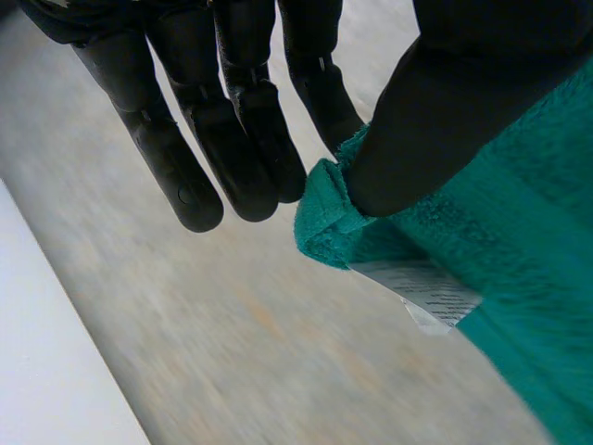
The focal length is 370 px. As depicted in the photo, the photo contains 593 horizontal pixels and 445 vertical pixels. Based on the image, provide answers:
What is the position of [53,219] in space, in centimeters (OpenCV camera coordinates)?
(-47.3, -1.2, 69.9)

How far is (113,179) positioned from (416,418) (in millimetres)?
644

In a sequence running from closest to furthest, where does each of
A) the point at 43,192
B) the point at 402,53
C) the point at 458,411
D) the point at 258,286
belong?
the point at 458,411
the point at 258,286
the point at 402,53
the point at 43,192

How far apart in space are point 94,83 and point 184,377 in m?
0.694

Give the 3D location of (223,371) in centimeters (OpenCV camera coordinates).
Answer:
(-10.2, 20.1, 49.9)

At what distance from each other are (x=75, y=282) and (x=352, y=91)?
1.909 ft

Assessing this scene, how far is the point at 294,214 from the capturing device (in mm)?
561

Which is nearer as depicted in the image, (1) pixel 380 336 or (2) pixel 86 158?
(1) pixel 380 336

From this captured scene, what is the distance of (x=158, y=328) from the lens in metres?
0.550

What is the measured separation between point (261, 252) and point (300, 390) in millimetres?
200

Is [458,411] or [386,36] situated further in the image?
[386,36]

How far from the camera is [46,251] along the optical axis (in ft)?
2.197

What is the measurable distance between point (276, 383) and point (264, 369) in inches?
0.96

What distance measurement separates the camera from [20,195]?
74.6 centimetres

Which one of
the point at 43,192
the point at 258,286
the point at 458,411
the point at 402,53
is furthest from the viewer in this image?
the point at 43,192

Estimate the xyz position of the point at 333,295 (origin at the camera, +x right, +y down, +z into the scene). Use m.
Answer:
(0.049, 0.095, 0.499)

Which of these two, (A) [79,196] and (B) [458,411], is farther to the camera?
(A) [79,196]

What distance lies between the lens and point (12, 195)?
751 mm

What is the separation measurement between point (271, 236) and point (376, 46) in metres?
0.393

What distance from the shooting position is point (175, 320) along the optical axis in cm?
54.8

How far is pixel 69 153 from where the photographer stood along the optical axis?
0.758 metres

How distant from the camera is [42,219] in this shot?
706mm

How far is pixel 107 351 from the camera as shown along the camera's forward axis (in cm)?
55.8
